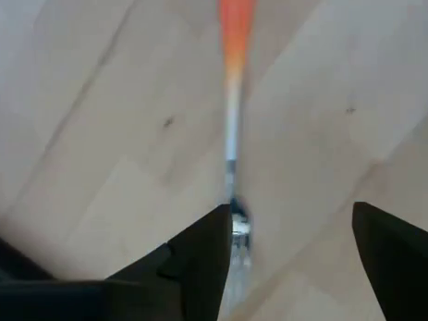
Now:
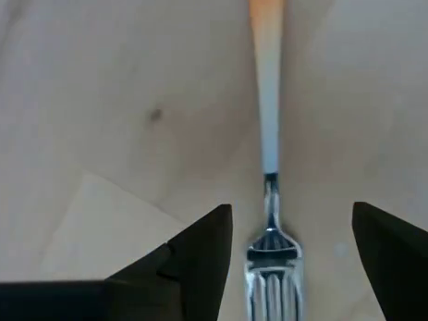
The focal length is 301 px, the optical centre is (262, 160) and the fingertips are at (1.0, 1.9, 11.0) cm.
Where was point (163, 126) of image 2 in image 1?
[171, 130]
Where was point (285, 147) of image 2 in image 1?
[241, 145]
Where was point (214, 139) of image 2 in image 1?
[199, 138]
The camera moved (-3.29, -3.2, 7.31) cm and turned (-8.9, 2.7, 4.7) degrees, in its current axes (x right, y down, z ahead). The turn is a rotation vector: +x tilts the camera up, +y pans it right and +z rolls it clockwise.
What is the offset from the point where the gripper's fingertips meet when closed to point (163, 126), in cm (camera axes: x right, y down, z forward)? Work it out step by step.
Match in image 1: (171, 130)
Lens distortion: small
Corrected for the turn = (171, 130) rotated by (8.9, -2.7, -4.7) degrees = (148, 89)
Disparity in y = 89 - 126 = -37 px
Pixels from centre = 89 - 160 = -71 px
Depth = (focal length * move down - pixels from centre * move ahead) / disparity = (301 * (-3.2) - (-71) * 7.31) / (-37) = (-963.2 - (-519.01)) / (-37) = -444.19 / (-37) = 12.0 cm
Right of the camera = (x - centre x) * depth / focal length = (163 - 262) * 12.0 / 301 = -3.9 cm
Down from the camera = (y - centre y) * depth / focal length = (126 - 160) * 12.0 / 301 = -1.4 cm
Offset = (right, down, depth) - fingertips = (-3.9, -1.4, 12.0) - (1.0, 1.9, 11.0) = (-4.9, -3.3, 1.0) cm
Between the fingers? no
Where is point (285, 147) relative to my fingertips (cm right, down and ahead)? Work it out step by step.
Match in image 1: (241, 145)
Lens distortion: small
Corrected for the turn = (241, 145) rotated by (8.9, -2.7, -4.7) degrees = (223, 100)
Disparity in x = 223 - 285 = -62 px
Pixels from centre = 223 - 262 = -39 px
Depth = (focal length * move right - pixels from centre * move ahead) / disparity = (301 * (-3.29) - (-39) * 7.31) / (-62) = (-990.29 - (-285.09)) / (-62) = -705.2 / (-62) = 11.4 cm
Right of the camera = (x - centre x) * depth / focal length = (285 - 262) * 11.4 / 301 = 0.9 cm
Down from the camera = (y - centre y) * depth / focal length = (147 - 160) * 11.4 / 301 = -0.5 cm
Offset = (right, down, depth) - fingertips = (0.9, -0.5, 11.4) - (1.0, 1.9, 11.0) = (-0.1, -2.4, 0.4) cm
Between the fingers? no
